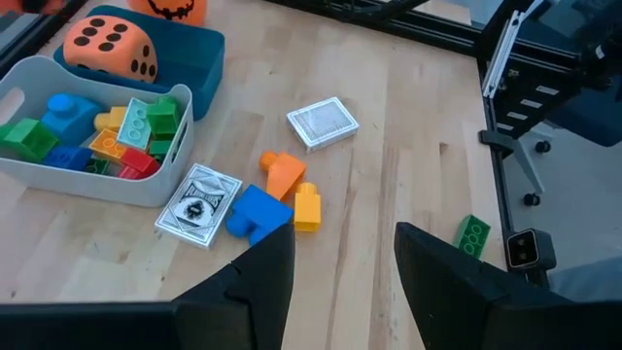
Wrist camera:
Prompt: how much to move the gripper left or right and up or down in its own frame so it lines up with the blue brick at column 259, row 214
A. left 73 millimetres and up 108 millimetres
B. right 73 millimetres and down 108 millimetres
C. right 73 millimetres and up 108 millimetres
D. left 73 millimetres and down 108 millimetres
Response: D.

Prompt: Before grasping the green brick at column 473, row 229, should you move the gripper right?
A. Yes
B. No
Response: A.

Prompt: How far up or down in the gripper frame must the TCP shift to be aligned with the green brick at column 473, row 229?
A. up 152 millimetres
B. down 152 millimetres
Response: B.

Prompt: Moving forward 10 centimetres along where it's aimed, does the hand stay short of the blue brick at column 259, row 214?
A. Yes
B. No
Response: A.

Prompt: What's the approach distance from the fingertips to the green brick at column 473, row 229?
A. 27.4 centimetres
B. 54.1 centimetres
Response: A.

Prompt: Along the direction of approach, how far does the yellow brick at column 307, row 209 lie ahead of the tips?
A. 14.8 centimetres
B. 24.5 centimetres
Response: B.

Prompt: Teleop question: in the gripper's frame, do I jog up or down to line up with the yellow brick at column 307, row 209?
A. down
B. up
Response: A.

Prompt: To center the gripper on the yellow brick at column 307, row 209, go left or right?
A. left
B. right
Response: A.

